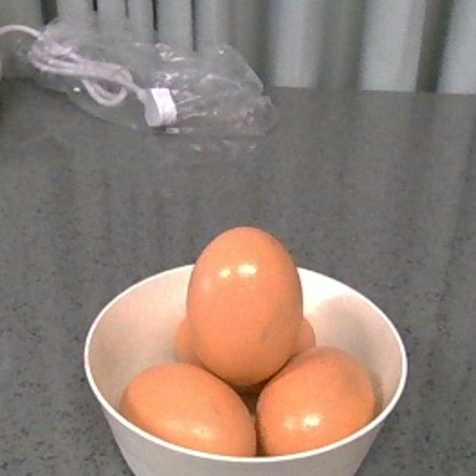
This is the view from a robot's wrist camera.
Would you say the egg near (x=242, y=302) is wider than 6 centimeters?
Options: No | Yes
No
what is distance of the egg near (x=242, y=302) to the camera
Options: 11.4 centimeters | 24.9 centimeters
24.9 centimeters
